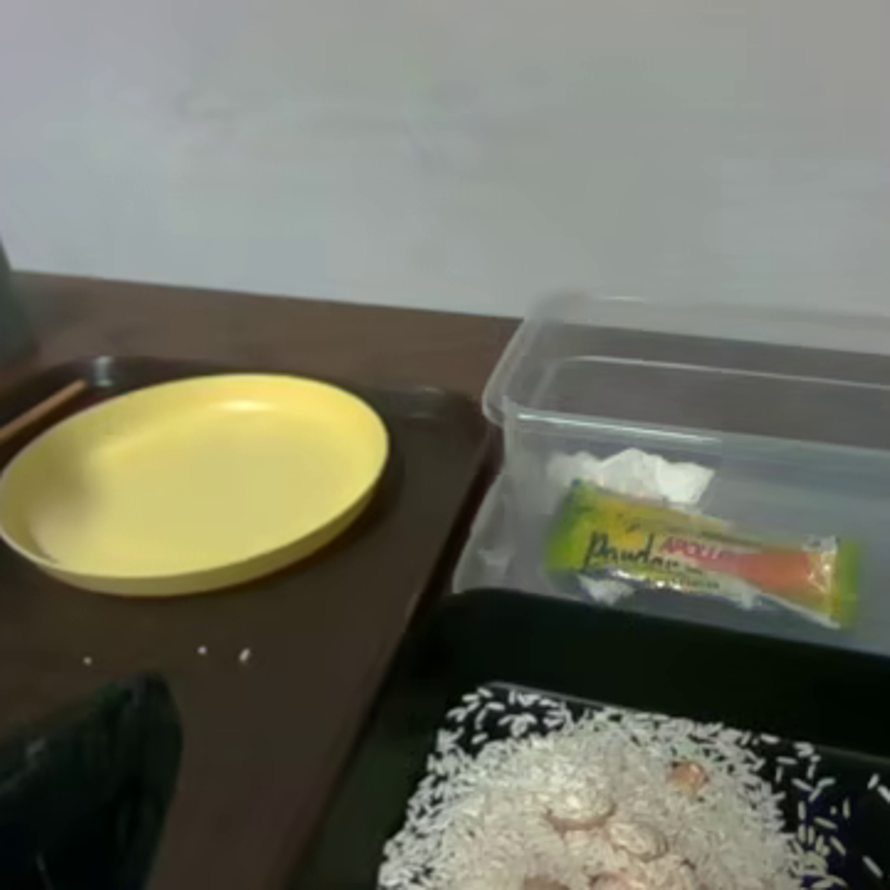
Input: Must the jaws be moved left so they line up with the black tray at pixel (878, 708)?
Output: no
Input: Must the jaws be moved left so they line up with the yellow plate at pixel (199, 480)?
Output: yes
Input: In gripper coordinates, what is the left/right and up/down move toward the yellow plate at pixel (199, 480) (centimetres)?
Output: The gripper should go 18.9cm to the left and 12.1cm down.
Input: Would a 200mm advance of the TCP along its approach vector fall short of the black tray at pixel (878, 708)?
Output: no
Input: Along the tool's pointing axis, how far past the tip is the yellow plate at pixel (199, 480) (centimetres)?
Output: 29.9cm ahead.
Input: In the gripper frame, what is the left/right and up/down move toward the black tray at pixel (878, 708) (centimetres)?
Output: In the gripper frame, pointing the fingers straight at the black tray at pixel (878, 708) calls for a shift of 11.1cm to the right and 12.7cm down.
